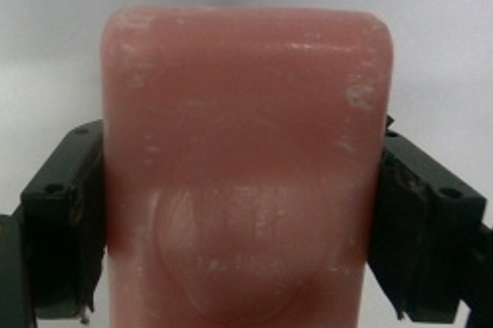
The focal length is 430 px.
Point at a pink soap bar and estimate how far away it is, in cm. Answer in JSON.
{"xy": [247, 88], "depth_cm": 6.7}
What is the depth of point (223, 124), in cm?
6.9
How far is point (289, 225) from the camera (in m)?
0.074
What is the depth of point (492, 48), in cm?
13.4
